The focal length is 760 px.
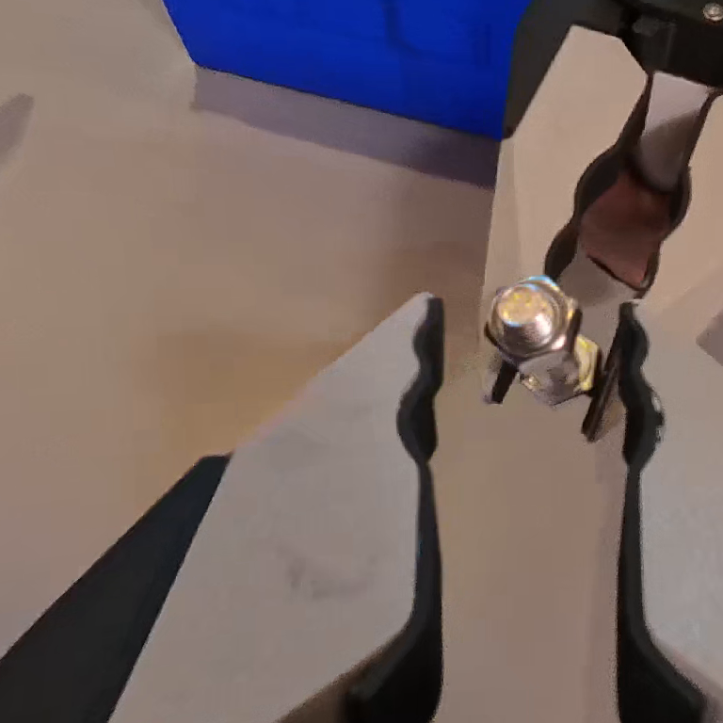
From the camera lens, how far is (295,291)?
1.233ft

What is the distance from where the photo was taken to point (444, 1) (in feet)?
1.156

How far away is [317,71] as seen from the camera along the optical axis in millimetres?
432

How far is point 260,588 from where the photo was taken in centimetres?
8.0

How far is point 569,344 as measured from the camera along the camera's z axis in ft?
0.453

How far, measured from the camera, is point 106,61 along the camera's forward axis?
1.597ft

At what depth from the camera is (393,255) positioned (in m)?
0.381

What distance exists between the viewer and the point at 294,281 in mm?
379
